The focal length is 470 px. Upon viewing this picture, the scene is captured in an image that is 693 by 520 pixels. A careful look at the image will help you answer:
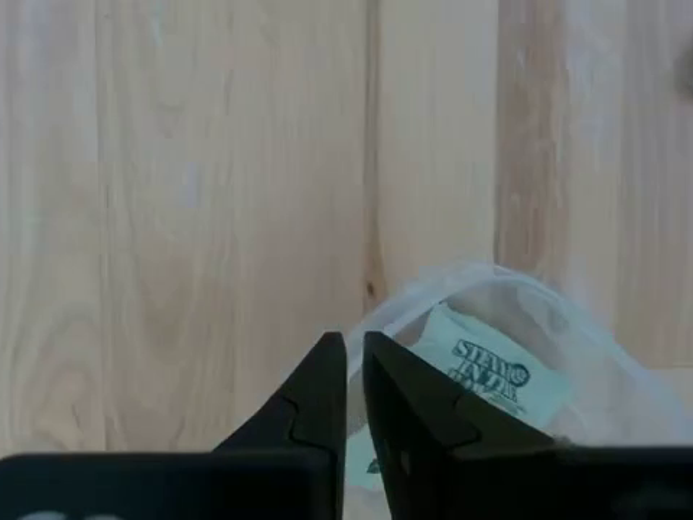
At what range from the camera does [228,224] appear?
0.16 metres

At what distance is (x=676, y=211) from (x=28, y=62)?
0.24 meters

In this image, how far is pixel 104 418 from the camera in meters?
0.16

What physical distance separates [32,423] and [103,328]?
43 millimetres

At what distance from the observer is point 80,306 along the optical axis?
0.512ft

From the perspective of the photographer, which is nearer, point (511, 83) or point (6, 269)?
point (6, 269)

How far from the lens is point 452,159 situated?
171 millimetres

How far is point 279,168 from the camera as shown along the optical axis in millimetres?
163

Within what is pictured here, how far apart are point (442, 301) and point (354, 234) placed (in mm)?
40

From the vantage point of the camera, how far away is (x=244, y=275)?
0.16 metres

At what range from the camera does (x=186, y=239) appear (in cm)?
16.0

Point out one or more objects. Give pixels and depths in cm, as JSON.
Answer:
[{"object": "green-and-white Stevia sachet", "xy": [491, 379], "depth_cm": 16.4}]

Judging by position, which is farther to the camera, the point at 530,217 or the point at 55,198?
the point at 530,217

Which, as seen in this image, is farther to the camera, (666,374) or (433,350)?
(666,374)

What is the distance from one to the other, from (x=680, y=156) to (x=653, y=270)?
0.04 metres

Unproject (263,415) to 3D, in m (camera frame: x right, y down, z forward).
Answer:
(-0.012, 0.022, 0.066)

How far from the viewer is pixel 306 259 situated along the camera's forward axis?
0.17m

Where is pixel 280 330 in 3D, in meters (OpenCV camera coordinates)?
(-0.024, 0.025, 0.165)
